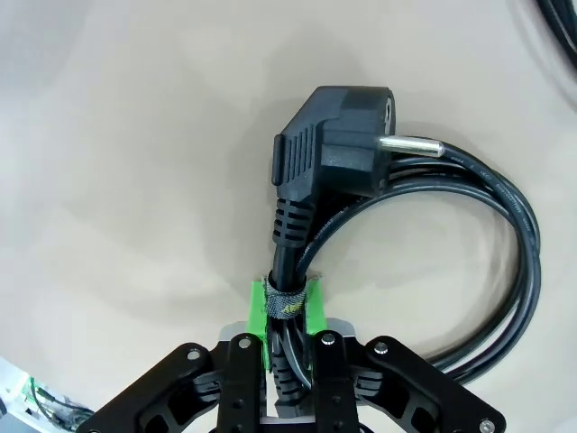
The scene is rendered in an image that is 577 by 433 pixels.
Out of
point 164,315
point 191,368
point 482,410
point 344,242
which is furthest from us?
point 164,315

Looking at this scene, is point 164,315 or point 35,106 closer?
point 35,106

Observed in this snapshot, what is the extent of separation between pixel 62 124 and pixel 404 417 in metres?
0.183

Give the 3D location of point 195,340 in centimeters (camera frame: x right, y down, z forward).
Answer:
(-5.2, 6.8, 17.3)

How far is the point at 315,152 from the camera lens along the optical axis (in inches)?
3.99

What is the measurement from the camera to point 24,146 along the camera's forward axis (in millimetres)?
126

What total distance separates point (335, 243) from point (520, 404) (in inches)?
10.60

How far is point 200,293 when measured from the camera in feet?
0.519

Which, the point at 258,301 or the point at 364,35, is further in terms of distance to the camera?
the point at 258,301

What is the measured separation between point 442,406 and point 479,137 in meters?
0.109

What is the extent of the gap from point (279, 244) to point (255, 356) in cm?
4.3

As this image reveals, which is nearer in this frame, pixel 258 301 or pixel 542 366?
pixel 258 301

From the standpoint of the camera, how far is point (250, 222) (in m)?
0.141

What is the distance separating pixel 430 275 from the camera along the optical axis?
152mm

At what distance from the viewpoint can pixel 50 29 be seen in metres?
0.102

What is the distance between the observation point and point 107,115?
122 mm

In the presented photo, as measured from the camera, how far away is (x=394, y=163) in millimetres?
123

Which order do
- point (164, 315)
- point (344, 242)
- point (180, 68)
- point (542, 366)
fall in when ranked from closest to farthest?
point (180, 68) < point (344, 242) < point (164, 315) < point (542, 366)

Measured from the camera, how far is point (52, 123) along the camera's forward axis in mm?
122

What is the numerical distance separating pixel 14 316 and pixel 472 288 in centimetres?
30.9

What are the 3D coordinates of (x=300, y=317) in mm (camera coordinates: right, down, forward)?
(6, 42, 141)

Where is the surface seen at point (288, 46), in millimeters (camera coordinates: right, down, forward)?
(1, -66, 111)

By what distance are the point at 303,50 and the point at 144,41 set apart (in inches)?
2.53
